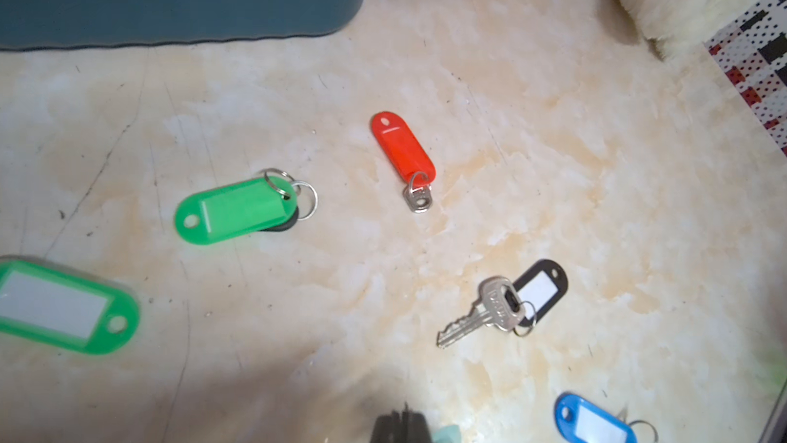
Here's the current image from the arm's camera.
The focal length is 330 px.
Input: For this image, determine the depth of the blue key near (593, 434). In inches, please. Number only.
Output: 6.5
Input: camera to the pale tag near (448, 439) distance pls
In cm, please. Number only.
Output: 14.6
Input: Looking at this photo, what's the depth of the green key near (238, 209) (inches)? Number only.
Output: 5.5
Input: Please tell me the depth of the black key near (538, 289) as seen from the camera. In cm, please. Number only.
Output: 18.8
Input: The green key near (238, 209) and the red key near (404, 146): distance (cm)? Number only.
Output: 9.3
